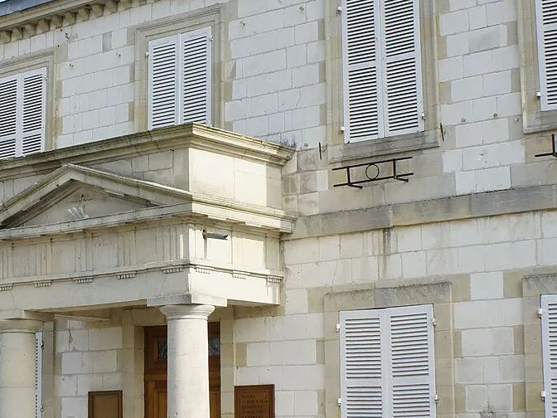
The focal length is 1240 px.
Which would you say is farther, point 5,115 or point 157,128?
point 5,115

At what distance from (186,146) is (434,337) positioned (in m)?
2.94

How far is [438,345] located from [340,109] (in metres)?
2.63

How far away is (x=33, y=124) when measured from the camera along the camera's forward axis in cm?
1518

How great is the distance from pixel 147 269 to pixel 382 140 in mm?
2645

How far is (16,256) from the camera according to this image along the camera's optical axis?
13.0 metres

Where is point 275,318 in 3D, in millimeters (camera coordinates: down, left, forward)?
(1125, 37, 12728)

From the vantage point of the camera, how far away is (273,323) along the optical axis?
12.7m

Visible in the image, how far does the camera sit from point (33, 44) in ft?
50.6

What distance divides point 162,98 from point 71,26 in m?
1.85

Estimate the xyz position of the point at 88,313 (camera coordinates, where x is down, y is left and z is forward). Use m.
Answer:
(1.14, 2.08, 13.41)

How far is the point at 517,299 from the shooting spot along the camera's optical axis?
11342 millimetres

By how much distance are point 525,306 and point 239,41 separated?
439cm

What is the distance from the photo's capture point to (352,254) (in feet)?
40.6

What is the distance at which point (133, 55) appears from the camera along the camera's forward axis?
566 inches

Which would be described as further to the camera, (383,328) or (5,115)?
(5,115)

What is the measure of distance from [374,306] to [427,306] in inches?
22.1

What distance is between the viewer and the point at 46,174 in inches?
516

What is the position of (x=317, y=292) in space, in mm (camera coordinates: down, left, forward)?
(835, -385, 12504)

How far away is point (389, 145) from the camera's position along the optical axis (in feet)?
40.4
